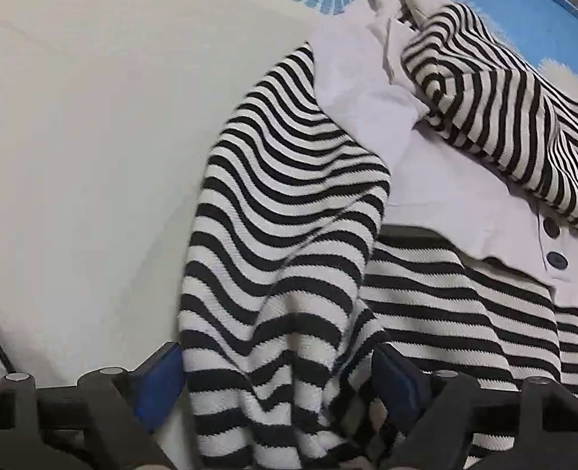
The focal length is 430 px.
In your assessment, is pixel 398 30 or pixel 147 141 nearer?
pixel 147 141

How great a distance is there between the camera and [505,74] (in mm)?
314

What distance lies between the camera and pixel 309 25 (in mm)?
360

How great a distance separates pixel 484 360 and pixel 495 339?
0.017m

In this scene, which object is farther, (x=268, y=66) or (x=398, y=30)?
(x=398, y=30)

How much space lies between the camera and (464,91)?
306 mm

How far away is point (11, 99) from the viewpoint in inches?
8.92

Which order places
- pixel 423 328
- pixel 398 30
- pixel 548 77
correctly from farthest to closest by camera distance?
1. pixel 548 77
2. pixel 398 30
3. pixel 423 328

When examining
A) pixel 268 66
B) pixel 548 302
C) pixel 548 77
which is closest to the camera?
pixel 548 302

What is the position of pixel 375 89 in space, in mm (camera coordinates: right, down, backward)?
(65, -109, -304)

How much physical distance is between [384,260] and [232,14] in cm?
25.3

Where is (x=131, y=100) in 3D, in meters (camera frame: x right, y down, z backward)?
(-0.102, -0.088, -0.254)

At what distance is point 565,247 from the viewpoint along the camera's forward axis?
1.026 ft

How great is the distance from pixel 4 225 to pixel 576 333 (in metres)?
0.373

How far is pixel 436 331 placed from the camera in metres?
0.213

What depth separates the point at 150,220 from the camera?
21.9 centimetres

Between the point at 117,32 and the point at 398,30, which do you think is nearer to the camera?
the point at 117,32

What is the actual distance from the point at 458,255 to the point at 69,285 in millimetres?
216

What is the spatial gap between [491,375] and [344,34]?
0.293 metres

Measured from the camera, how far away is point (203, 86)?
0.279m

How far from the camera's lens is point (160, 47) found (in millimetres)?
288

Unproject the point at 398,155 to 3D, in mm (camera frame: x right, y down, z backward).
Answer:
(74, -54, -278)

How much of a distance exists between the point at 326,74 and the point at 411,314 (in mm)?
186
